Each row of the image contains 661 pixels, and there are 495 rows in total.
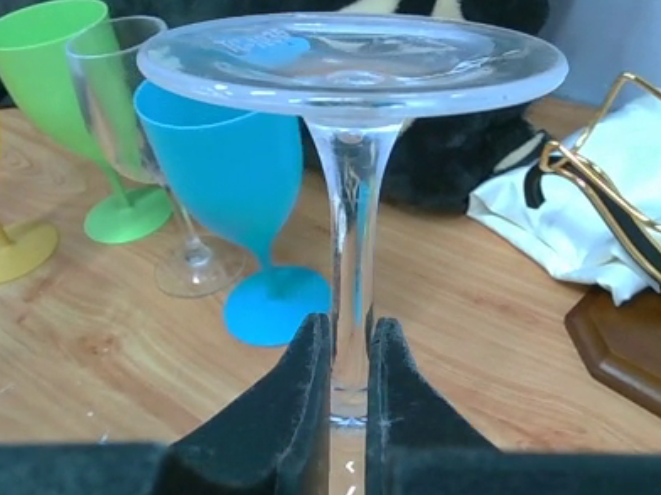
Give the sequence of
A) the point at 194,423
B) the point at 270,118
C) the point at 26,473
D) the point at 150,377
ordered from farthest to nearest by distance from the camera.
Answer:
the point at 150,377 → the point at 194,423 → the point at 270,118 → the point at 26,473

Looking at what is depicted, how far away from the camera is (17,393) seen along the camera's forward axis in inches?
16.92

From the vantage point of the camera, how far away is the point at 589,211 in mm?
430

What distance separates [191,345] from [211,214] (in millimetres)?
115

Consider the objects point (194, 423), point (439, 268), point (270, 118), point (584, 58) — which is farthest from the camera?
point (584, 58)

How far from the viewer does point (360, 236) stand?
0.122m

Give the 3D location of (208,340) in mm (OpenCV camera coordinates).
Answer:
(-79, 61, 438)

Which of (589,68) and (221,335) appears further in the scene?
(589,68)

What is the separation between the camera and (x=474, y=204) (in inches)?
18.92

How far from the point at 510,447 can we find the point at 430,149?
208 millimetres

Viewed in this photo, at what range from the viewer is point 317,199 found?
53.7cm

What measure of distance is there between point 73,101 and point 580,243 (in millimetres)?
352

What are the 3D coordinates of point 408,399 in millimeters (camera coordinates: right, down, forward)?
(11, 22, 94)

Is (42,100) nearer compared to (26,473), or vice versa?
(26,473)

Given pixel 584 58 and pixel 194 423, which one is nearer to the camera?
pixel 194 423

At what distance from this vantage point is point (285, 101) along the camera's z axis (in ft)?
0.335

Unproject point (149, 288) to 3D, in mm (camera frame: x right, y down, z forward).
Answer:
(-130, 30, 487)

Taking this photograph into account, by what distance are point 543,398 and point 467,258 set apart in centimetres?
12.5

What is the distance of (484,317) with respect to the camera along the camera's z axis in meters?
0.415

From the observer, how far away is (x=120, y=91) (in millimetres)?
374

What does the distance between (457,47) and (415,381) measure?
0.227 feet

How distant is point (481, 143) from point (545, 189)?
59 millimetres

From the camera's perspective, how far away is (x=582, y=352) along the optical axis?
37.6cm
